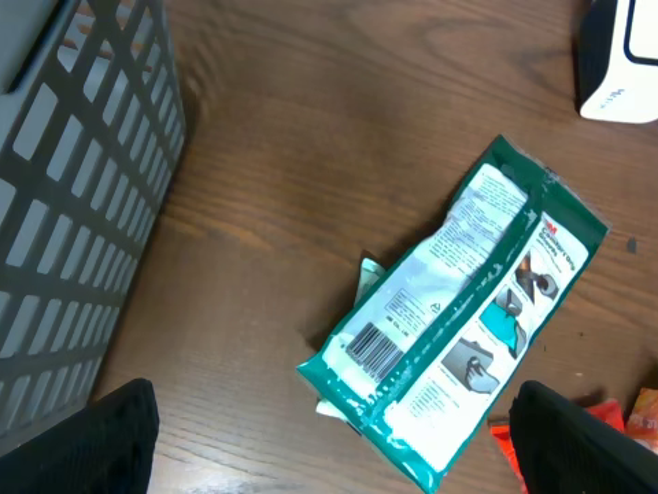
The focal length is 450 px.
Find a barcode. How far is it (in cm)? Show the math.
Pixel: (374, 351)
Opposite edges: (356, 336), (391, 368)
Span in pixels = sqrt((391 - 356)^2 + (368 - 336)^2) = 47 px
Actual span: about 3.6 cm
Depth = focal length * actual span / span in pixels = 450 * 3.6 / 47 = 34.5 cm
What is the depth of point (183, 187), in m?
0.392
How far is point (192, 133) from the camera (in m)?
0.403
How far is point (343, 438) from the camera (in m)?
0.366
